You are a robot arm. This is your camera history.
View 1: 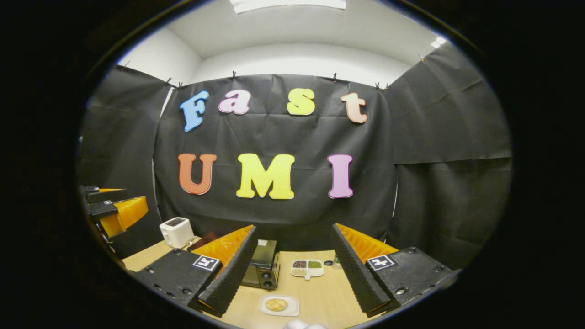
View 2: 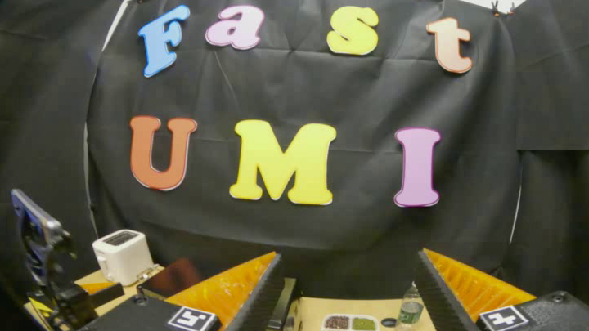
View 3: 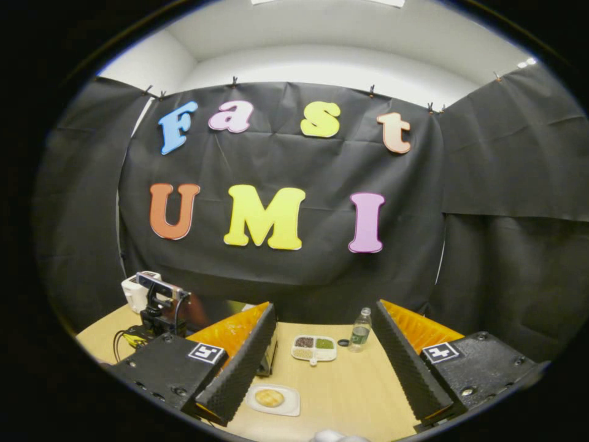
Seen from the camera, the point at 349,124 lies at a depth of 86.6 centimetres.
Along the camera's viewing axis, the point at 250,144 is 87.2 centimetres out.
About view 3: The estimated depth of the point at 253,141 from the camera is 87.3 centimetres.
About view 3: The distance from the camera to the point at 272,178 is 87.4 centimetres.
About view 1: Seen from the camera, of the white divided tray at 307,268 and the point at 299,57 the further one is the point at 299,57.
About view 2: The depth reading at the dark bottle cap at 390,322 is 61.2 centimetres.
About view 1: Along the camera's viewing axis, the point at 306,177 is 88.1 centimetres out.
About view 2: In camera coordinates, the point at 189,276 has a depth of 60.3 centimetres.
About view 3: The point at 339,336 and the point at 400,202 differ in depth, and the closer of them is the point at 339,336.
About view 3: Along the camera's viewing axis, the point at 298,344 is 59.8 centimetres out.
